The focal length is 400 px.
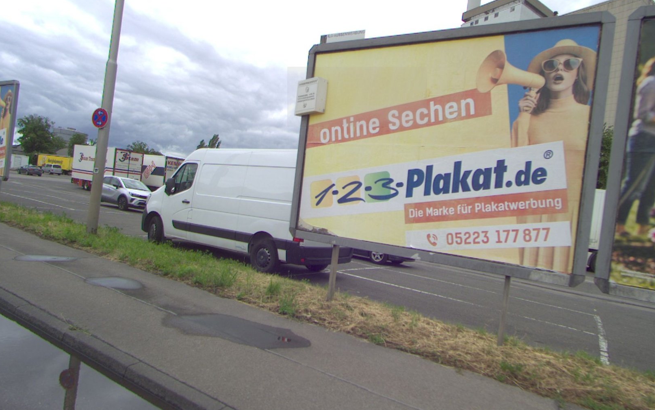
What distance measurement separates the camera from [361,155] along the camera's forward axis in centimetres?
551

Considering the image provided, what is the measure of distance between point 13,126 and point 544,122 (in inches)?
530

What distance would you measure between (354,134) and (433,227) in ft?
5.50

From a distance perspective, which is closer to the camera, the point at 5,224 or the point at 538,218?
the point at 538,218

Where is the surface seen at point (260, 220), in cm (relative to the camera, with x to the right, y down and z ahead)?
(-132, 29, 799)

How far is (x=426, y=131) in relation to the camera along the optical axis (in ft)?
16.6

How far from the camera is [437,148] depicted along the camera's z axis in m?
4.96

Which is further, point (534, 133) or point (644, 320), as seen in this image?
point (644, 320)

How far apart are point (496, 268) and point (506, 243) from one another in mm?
296

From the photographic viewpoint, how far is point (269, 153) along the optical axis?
8.22m

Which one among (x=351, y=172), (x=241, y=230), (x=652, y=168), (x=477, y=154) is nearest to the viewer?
(x=652, y=168)

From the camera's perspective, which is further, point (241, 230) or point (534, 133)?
point (241, 230)

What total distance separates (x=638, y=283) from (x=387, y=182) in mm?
2847

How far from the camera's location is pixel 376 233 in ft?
17.4

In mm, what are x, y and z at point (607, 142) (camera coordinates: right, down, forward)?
(2803, -600, 3943)

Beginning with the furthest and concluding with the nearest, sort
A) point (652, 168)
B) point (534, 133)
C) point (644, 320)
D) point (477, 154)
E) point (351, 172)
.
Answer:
point (644, 320) > point (351, 172) > point (477, 154) > point (534, 133) > point (652, 168)

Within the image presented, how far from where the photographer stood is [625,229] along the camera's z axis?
12.8ft

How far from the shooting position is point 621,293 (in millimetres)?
3816

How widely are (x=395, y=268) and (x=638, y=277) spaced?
27.8ft

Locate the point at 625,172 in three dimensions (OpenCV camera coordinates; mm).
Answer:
(2949, -313, 3897)

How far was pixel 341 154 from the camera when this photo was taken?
5684 mm

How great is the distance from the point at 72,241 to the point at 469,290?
8.77 m

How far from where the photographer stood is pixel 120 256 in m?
7.12
